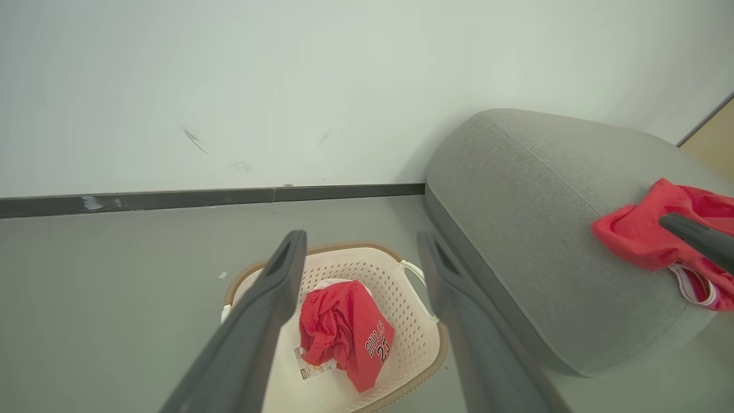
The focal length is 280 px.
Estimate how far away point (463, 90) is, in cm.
64.3
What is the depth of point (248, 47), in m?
0.431
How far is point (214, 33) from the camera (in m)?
0.401
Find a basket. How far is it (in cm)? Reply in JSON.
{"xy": [363, 261], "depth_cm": 49.6}
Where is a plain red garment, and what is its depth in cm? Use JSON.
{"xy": [347, 333], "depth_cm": 42.7}
